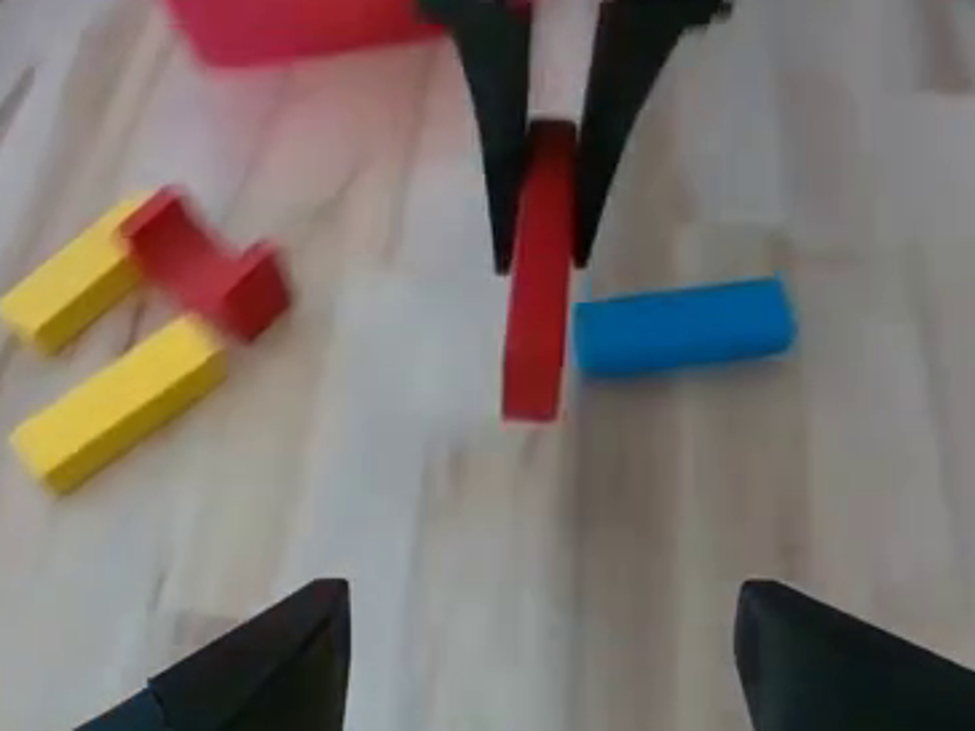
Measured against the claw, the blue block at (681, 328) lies right.
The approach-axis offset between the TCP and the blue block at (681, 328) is 20.9 cm.
